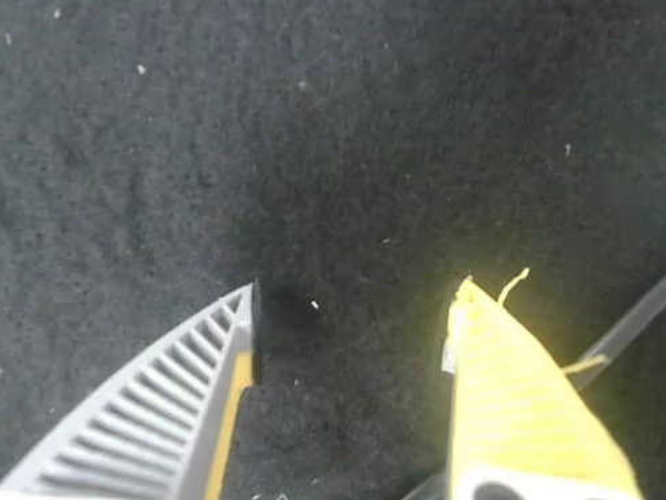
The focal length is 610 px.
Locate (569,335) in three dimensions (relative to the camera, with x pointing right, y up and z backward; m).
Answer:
(0.048, -0.017, -0.128)

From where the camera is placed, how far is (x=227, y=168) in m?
0.117

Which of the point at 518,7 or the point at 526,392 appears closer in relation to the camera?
the point at 526,392

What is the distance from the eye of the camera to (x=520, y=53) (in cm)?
11.6

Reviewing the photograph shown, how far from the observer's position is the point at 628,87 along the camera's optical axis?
11.9cm

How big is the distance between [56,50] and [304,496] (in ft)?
0.331

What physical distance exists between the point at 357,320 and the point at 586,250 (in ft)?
0.159

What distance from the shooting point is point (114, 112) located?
0.114 m

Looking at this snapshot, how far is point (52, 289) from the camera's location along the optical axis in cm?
12.0

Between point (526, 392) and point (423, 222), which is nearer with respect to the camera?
point (526, 392)

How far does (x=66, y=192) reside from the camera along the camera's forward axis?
0.382 feet

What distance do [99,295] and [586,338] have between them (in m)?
0.099

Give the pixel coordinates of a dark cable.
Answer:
[642, 316]

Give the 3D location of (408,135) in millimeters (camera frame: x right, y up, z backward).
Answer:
(15, 22, -118)

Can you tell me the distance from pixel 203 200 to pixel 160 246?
0.012 meters

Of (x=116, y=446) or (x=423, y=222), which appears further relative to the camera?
(x=423, y=222)

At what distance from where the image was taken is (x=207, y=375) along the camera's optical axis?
9.7 centimetres

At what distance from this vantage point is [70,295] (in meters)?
0.121
